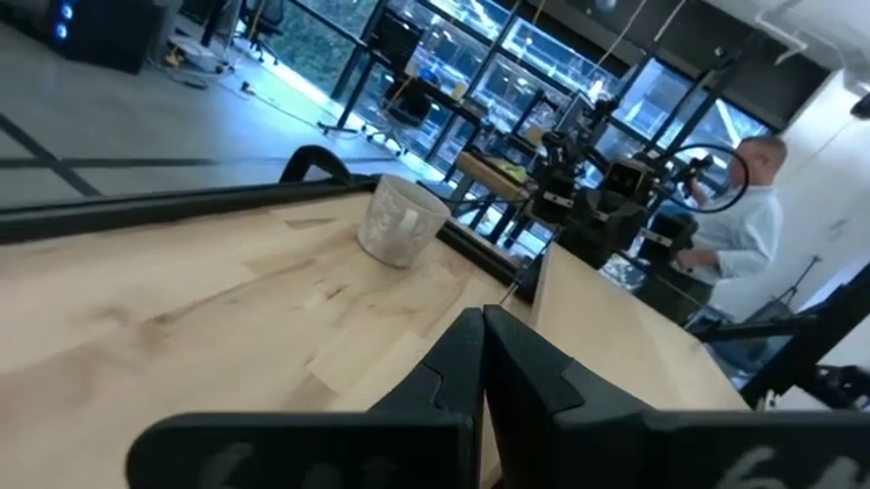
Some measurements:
**With respect to the gripper, is the pale grey-white mug located on the left or on the right?**
Left.

**tcp to the pale grey-white mug along the approach axis, how far
Measure in metres.**
0.423m.

